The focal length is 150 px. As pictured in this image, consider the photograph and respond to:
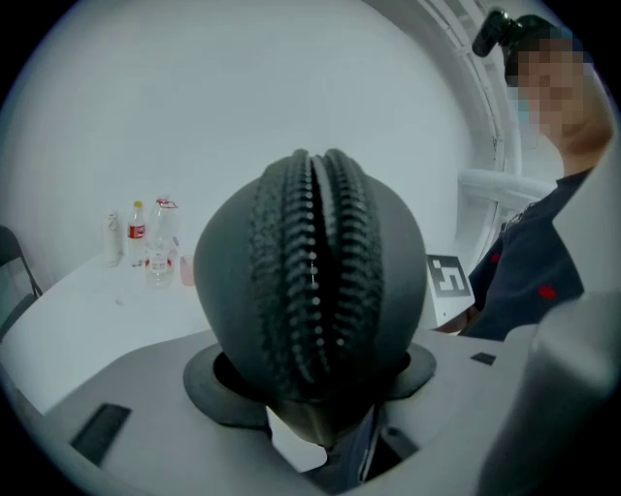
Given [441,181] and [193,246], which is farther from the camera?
[441,181]

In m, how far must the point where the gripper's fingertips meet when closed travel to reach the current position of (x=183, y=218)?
0.575

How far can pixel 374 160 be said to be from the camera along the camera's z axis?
0.597 m

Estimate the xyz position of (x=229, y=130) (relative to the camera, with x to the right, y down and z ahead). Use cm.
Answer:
(-27.5, -39.6, 37.7)

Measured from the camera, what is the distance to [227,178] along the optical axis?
43.5 cm

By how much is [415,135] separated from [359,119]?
1.411 feet

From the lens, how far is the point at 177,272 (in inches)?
16.41

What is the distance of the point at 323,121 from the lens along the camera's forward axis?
0.467 m

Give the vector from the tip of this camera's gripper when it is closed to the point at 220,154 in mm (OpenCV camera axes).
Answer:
(-312, -367, 287)

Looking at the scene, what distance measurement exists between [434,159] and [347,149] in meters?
0.734

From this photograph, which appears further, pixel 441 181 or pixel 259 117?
pixel 441 181

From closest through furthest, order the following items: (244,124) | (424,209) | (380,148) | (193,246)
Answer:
(244,124), (193,246), (380,148), (424,209)

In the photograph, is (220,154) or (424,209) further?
(424,209)

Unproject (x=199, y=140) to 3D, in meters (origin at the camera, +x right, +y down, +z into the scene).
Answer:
(-0.373, -0.357, 0.352)

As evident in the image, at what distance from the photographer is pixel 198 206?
42.8cm

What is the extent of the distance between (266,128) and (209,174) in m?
0.254

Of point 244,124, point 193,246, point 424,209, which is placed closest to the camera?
point 244,124

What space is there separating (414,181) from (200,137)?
1.057m

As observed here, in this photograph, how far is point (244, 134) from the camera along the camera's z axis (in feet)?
1.310

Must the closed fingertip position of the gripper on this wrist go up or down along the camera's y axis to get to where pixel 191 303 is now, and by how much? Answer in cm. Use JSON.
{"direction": "down", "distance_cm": 13.3}

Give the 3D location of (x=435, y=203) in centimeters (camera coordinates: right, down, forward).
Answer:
(90.4, -32.1, 86.2)

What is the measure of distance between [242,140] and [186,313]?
593 mm

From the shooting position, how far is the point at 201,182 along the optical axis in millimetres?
405

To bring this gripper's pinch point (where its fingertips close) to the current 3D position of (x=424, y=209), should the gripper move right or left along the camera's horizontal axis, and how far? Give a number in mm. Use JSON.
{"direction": "right", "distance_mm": 748}

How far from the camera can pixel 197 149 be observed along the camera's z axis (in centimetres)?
36.1

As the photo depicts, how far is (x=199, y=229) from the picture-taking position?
45.3 centimetres

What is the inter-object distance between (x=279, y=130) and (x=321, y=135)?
162 mm
